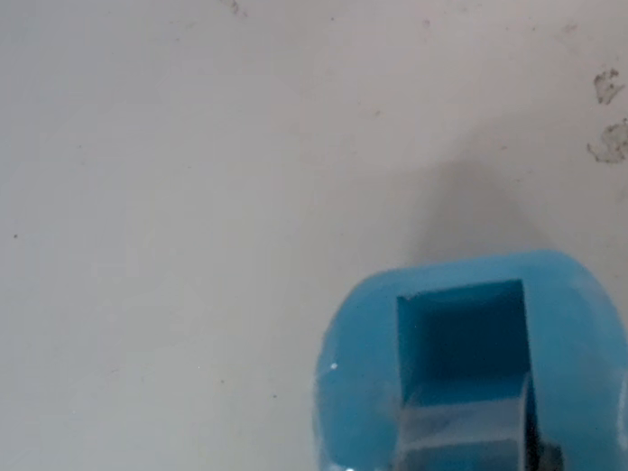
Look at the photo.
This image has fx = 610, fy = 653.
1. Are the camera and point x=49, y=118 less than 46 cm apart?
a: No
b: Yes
b: Yes
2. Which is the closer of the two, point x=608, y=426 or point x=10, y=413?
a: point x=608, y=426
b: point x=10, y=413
a: point x=608, y=426
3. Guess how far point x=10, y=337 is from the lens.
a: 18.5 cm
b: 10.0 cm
a: 18.5 cm
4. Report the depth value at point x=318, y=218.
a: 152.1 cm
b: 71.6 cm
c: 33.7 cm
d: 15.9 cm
d: 15.9 cm
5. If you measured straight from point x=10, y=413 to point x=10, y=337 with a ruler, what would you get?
1.8 cm
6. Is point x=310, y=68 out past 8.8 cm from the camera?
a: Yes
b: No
a: Yes
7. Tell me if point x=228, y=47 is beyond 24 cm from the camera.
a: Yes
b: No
b: No
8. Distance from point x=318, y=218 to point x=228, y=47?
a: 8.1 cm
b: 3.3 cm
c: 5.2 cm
c: 5.2 cm
